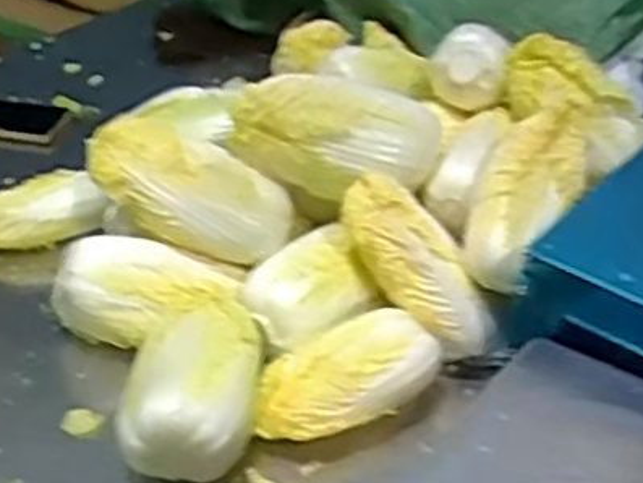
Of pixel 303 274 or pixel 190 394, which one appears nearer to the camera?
pixel 190 394

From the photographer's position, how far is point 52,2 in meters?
2.025

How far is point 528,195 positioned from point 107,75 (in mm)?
707

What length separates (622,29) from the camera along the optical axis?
111.9cm

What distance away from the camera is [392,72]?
0.993 m

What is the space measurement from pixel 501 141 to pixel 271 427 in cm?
32.6

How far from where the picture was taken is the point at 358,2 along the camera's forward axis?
1.135 m

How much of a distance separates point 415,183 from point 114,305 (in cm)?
29.3

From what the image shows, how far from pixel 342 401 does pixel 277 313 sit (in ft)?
0.341

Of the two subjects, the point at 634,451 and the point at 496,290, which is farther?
the point at 496,290

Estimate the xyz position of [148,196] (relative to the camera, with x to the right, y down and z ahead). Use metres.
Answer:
(-0.159, -0.041, 0.853)

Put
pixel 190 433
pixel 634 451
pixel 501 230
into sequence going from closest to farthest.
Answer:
pixel 634 451 < pixel 190 433 < pixel 501 230

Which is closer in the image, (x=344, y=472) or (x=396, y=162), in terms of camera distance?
(x=344, y=472)

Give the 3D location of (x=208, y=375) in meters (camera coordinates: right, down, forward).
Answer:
(-0.093, 0.110, 0.757)

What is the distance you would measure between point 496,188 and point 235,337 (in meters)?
0.261

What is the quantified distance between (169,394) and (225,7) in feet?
2.508

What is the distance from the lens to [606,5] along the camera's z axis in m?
1.112

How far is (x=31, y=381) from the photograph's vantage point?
2.705ft

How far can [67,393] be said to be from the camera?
0.815 m

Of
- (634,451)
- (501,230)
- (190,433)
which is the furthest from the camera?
(501,230)

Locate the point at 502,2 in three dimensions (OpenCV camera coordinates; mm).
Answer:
(210, -277, 1132)

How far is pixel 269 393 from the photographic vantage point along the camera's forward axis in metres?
0.781

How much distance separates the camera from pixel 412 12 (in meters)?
1.101
